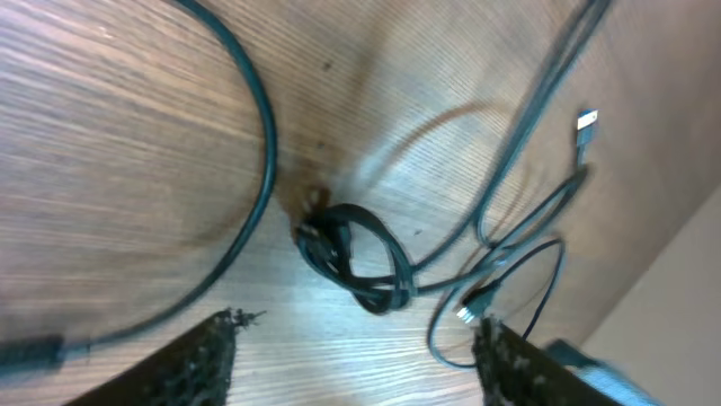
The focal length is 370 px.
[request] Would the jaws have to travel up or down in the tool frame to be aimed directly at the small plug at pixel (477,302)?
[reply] down
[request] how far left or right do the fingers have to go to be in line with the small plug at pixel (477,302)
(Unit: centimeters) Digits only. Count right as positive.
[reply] 11.7
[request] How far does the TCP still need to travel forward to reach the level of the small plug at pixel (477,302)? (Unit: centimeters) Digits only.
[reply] 21.5
